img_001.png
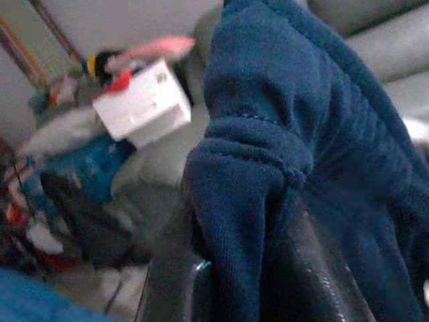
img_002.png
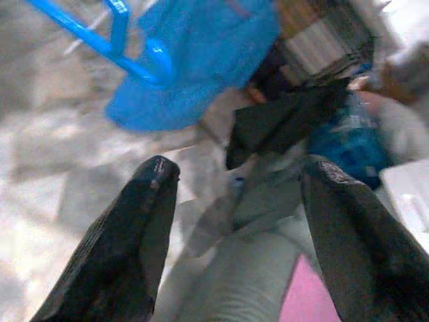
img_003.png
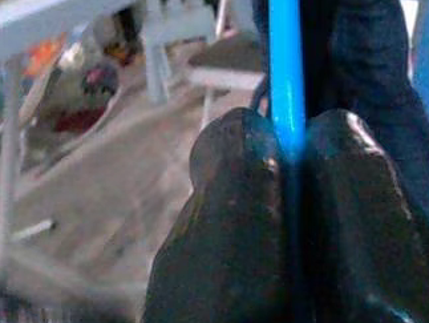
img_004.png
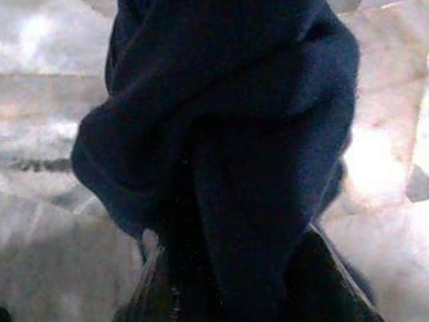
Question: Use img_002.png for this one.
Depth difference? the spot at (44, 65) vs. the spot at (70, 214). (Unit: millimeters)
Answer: 172 mm.

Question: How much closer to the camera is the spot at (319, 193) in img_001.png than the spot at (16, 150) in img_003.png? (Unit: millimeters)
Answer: 816 mm.

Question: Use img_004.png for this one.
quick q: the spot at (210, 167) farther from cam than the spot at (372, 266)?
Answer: No.

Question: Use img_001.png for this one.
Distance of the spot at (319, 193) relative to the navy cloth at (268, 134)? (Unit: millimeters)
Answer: 54 mm.

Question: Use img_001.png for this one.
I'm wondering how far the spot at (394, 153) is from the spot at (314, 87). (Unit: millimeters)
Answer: 58 mm.

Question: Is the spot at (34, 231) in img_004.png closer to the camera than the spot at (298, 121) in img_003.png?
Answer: No.

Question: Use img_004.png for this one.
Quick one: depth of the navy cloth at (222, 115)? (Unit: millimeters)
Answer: 68 mm.

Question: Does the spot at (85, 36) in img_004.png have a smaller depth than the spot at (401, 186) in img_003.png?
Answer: No.

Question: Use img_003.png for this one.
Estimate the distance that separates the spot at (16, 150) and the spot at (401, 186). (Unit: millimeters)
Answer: 923 mm.

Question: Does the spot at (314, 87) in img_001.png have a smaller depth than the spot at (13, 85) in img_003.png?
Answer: Yes.

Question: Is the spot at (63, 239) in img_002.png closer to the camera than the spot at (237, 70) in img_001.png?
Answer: No.

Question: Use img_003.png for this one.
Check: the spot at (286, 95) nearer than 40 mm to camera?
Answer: No.

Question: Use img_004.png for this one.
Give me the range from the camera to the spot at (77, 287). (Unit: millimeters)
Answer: 647 mm.

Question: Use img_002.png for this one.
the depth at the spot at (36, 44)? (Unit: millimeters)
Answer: 1035 mm.

